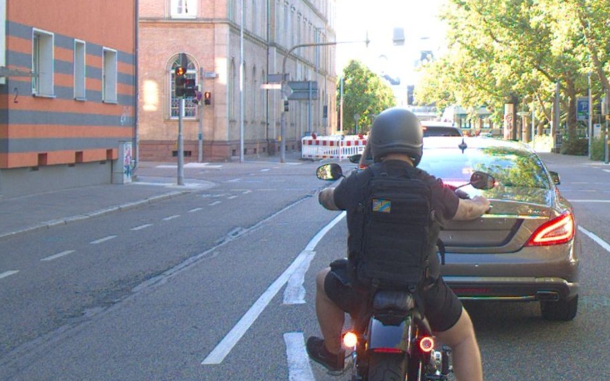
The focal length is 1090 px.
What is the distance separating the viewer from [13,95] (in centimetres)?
2286

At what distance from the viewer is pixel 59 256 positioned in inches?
557

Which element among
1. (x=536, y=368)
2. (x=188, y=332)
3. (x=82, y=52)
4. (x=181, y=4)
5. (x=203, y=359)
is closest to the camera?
(x=536, y=368)

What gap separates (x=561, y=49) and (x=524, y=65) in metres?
18.7

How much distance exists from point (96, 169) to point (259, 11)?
97.5 feet

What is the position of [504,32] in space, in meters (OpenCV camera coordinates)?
(12.85, -9.71, 69.21)

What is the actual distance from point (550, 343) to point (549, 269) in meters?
0.51

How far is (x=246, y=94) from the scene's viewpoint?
54415 mm

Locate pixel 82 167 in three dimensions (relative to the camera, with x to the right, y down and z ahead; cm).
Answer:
(-544, -56, 2793)

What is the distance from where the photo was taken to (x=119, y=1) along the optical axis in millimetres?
30290

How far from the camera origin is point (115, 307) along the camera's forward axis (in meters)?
10.1

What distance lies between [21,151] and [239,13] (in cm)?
2929

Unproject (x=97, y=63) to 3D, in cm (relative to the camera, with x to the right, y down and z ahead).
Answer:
(-521, -309, 2848)

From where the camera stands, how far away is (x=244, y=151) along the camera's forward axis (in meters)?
49.3

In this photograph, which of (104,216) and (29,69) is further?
(29,69)

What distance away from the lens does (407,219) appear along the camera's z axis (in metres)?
4.85

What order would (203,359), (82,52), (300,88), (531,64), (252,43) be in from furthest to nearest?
(531,64) > (300,88) > (252,43) > (82,52) > (203,359)

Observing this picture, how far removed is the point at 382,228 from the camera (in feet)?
16.1

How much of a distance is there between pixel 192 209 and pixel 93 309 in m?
12.1

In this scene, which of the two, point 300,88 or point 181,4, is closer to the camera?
point 181,4

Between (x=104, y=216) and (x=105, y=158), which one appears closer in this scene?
(x=104, y=216)

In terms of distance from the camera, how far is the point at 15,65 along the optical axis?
23.0 meters

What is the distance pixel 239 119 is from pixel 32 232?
34840mm
